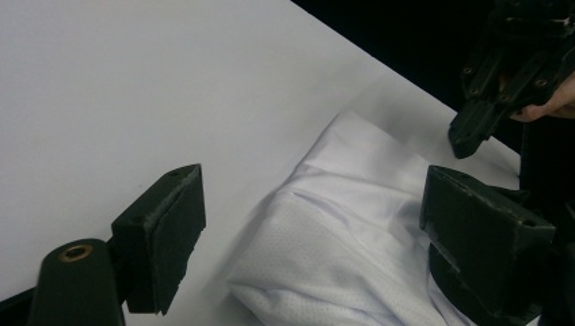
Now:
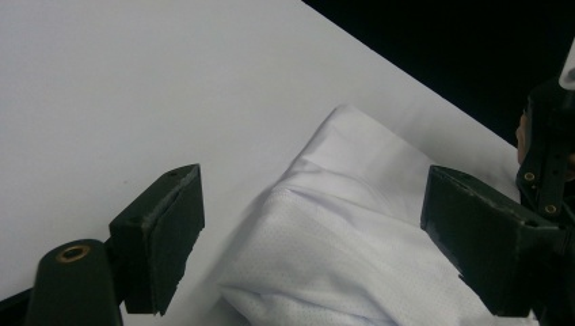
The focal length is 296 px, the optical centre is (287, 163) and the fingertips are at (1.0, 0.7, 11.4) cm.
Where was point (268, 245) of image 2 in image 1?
[273, 243]
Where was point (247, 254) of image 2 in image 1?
[253, 252]
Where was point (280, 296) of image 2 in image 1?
[284, 291]
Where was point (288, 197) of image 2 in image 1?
[291, 200]
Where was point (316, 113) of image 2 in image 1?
[319, 119]
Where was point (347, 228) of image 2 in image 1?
[348, 229]
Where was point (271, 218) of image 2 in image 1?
[276, 219]
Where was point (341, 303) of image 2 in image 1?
[342, 297]
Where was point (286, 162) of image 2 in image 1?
[291, 166]
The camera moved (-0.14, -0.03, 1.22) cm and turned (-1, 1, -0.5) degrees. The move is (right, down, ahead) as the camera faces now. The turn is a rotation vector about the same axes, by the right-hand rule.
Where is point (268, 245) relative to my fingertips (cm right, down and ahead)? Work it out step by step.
Same point in image 1: (273, 243)
Lens distortion: small
Without the rotation = (273, 243) rotated by (1, -1, 0.5) degrees = (267, 237)
Parallax in y = 237 - 245 = -8 px, too small to triangulate
Depth by eye ≈ 15.6 cm
Right of the camera = (x - centre x) * depth / focal length = (268 - 287) * 15.6 / 296 = -1.0 cm
Down from the camera = (y - centre y) * depth / focal length = (245 - 163) * 15.6 / 296 = 4.3 cm
Offset = (right, down, depth) - fingertips = (-1.0, 4.3, 15.6) - (1.0, 0.7, 11.4) = (-2.0, 3.6, 4.2) cm
Would the fingertips close on that exact spot? no
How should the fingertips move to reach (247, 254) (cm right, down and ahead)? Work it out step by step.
Same point in image 1: (253, 252)
Lens distortion: small
Without the rotation = (253, 252) rotated by (1, -1, 0.5) degrees = (247, 246)
Parallax in y = 246 - 254 = -8 px, too small to triangulate
Depth by eye ≈ 15.0 cm
Right of the camera = (x - centre x) * depth / focal length = (247 - 287) * 15.0 / 296 = -2.0 cm
Down from the camera = (y - centre y) * depth / focal length = (254 - 163) * 15.0 / 296 = 4.6 cm
Offset = (right, down, depth) - fingertips = (-2.0, 4.6, 15.0) - (1.0, 0.7, 11.4) = (-3.0, 3.9, 3.6) cm
Would the fingertips close on that exact spot? no
